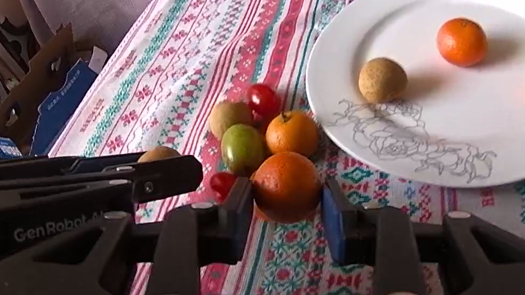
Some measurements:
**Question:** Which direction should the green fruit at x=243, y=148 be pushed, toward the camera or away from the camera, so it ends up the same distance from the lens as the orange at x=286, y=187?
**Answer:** toward the camera

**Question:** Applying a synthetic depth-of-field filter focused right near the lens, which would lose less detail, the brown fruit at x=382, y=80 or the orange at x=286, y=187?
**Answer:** the orange

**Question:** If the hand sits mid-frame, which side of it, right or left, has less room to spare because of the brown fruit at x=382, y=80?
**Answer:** right

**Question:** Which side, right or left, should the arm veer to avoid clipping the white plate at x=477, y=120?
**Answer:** left

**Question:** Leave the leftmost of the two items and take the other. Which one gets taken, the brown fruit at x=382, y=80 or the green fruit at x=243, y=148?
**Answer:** the brown fruit

